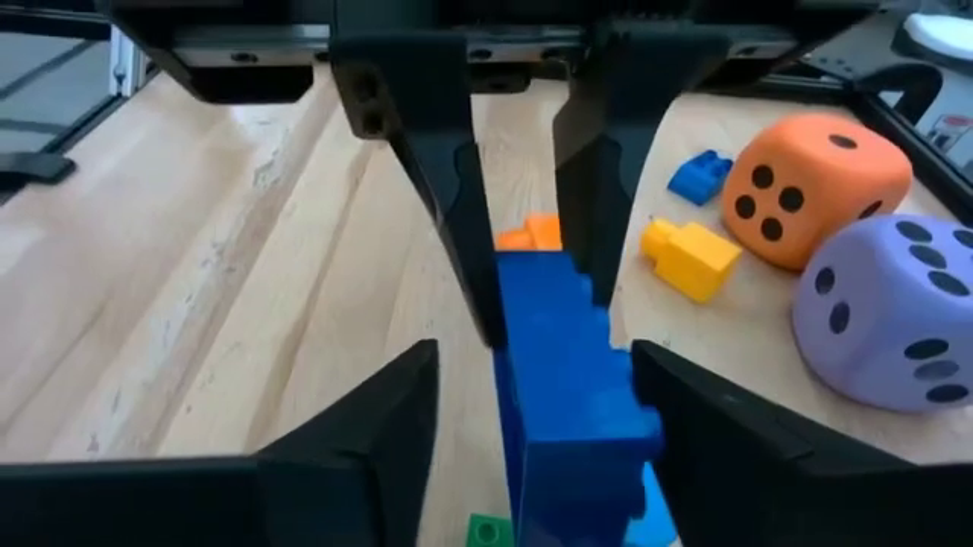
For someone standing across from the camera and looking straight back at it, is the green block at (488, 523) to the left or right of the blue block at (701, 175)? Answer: right
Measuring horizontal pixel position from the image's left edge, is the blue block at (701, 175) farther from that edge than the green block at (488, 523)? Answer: yes
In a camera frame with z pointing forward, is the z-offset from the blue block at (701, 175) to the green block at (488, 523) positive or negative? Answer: negative
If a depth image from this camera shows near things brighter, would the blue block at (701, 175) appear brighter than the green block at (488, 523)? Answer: no
